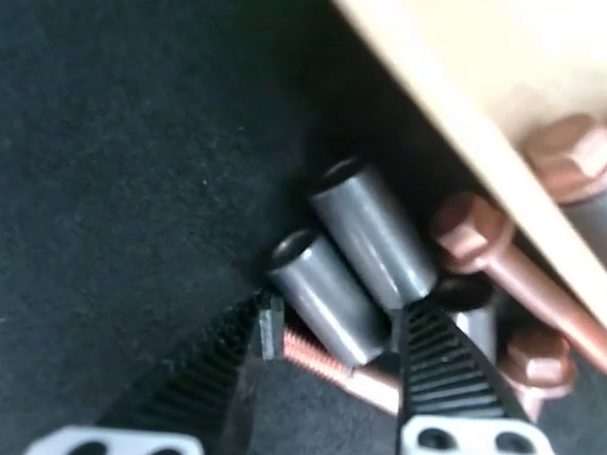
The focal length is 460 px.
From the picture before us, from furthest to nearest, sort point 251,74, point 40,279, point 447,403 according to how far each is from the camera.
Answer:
point 40,279, point 251,74, point 447,403

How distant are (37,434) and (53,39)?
129 millimetres

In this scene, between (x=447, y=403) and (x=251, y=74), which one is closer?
(x=447, y=403)

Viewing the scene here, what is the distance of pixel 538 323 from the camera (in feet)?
0.424

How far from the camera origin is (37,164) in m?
0.116

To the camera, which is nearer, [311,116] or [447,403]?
[447,403]

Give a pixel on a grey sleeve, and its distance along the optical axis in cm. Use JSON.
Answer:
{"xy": [327, 293], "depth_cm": 11.0}

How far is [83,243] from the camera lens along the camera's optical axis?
0.413 ft

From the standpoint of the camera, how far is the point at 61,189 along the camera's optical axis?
119mm

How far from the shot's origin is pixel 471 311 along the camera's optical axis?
0.359 ft

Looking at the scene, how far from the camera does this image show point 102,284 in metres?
0.132

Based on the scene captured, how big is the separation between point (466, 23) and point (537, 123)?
28mm

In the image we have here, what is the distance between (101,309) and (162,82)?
0.069m

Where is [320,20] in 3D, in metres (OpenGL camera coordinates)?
(0.004, 0.044, -0.099)

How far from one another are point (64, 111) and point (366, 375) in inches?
3.97

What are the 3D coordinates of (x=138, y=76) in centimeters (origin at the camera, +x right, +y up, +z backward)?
(-3.7, 3.4, -10.6)

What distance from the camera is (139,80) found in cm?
10.6

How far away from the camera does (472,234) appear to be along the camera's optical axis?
103mm
